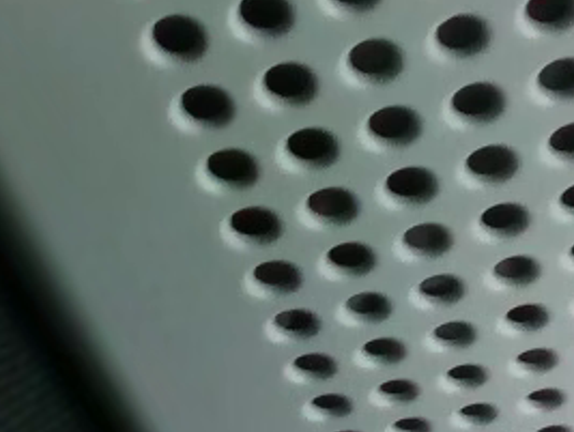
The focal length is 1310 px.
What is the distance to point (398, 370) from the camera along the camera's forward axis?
0.666 feet

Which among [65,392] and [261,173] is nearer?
[261,173]

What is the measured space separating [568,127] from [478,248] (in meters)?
0.02

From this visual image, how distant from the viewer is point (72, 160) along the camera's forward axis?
169mm

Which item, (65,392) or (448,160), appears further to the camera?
(65,392)

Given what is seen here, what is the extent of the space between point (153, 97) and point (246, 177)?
19mm

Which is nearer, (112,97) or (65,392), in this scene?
(112,97)

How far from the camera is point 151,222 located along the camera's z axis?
0.18 metres

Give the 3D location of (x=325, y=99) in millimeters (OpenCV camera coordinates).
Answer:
(5, -14, 163)

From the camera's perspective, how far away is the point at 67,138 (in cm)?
16.7

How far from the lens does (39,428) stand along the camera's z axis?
0.21m

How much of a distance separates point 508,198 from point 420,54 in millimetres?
28

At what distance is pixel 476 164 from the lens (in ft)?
0.57

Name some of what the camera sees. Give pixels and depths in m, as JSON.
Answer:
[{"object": "box wall", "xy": [392, 91], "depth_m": 0.162}]

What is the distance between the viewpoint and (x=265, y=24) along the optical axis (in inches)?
6.18

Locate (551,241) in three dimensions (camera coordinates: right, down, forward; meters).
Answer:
(0.036, 0.003, 0.182)

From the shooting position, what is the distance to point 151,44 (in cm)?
15.6

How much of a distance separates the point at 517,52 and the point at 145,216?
54 mm
